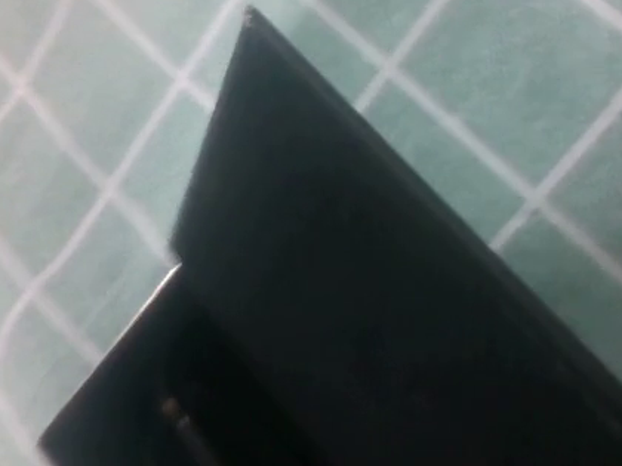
<question>Does the point at 593,37 fall at a range of less than 0.12 m from the camera? Write 1 for yes and 0 for no.</question>
<answer>0</answer>
<question>The point at 359,107 and the point at 108,264: distance in m? Leave out the unit.</question>
<answer>0.089</answer>
<question>Estimate the distance between the camera and the point at 384,67. Answer in m. Leave out the unit.</question>
<answer>0.215</answer>
